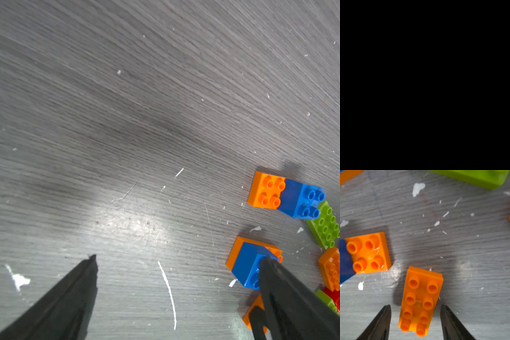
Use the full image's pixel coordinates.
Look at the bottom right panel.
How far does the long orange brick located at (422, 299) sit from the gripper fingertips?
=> I'd put it at 18 mm.
